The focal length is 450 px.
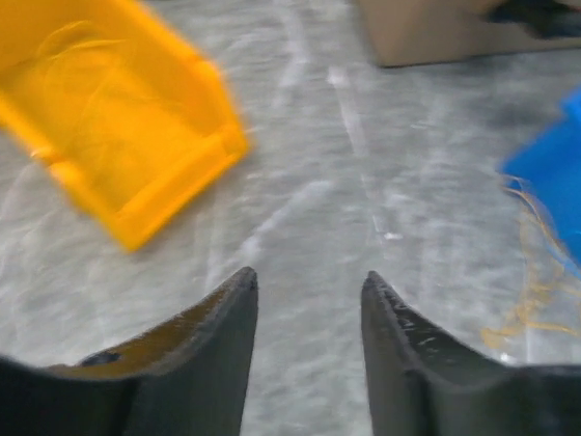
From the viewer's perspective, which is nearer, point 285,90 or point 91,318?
point 91,318

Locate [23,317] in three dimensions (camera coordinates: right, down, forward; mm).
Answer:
(-172, 64, 302)

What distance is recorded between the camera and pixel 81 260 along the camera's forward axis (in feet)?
1.057

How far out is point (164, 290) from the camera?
1.072 ft

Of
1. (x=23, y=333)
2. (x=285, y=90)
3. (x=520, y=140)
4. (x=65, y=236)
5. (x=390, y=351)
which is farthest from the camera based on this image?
(x=520, y=140)

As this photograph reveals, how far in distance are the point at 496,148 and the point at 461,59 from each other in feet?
0.363

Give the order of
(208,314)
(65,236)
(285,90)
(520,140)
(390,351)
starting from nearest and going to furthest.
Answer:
1. (390,351)
2. (208,314)
3. (65,236)
4. (285,90)
5. (520,140)

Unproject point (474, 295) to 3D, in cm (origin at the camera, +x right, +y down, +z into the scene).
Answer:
(16.1, 6.8, 37.8)

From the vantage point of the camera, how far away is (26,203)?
328 millimetres

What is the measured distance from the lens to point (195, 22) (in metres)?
0.416

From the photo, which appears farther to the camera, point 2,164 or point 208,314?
point 2,164

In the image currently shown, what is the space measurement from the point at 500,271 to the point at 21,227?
0.384 m

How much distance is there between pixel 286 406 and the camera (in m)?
0.315

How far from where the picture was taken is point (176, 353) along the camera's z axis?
0.265ft

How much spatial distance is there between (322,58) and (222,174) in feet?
0.526

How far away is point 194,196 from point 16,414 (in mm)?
322

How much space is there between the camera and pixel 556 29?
306mm

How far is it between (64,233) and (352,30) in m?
0.325

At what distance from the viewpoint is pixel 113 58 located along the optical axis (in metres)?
0.376

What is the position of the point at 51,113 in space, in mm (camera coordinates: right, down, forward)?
(-179, -78, 351)

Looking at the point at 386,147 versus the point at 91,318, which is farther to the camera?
the point at 386,147

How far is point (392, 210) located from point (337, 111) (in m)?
0.106

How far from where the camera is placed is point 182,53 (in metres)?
0.306
